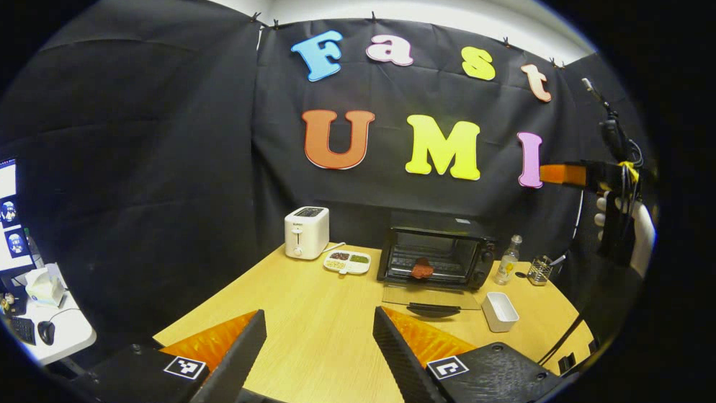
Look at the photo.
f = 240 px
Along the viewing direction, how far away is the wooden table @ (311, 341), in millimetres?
Looks like 371 millimetres.
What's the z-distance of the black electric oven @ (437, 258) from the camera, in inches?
Somewhere near 29.3 inches.
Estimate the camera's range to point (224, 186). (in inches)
It's about 31.7 inches away.
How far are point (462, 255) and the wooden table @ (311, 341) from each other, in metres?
Around 0.551 metres, point to point.
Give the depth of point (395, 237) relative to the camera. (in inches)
Maybe 24.0 inches.
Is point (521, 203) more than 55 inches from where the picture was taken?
no
